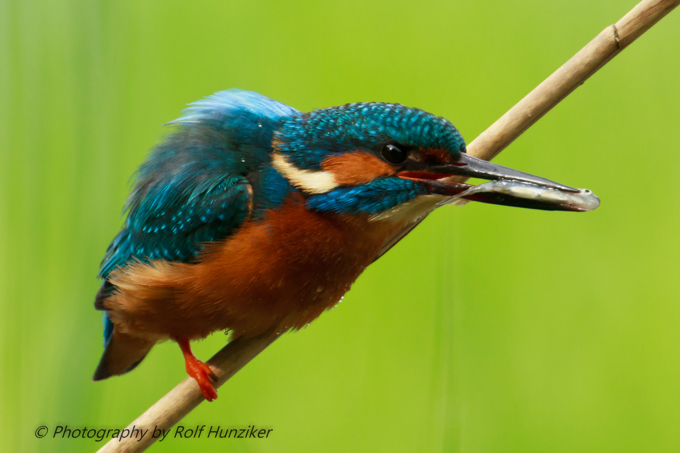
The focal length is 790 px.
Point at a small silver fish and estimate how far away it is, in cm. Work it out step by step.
Location: (527, 197)
Edge pixels: (447, 201), (599, 201)
Apparent size = 599 - 447 = 152 px
Actual size ~ 3.6 cm
Distance = focal length * actual size / apparent size = 790 * 3.6 / 152 = 18.7 cm
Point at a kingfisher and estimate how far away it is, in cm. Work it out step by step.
Location: (273, 218)
Edge pixels: (96, 296), (460, 136)
Apparent size = sqrt((460 - 96)**2 + (296 - 136)**2) = 398 px
Actual size ~ 11.5 cm
Distance = focal length * actual size / apparent size = 790 * 11.5 / 398 = 22.8 cm
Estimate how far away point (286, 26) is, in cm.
29.0
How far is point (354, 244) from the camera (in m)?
0.224
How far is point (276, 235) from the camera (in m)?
0.224
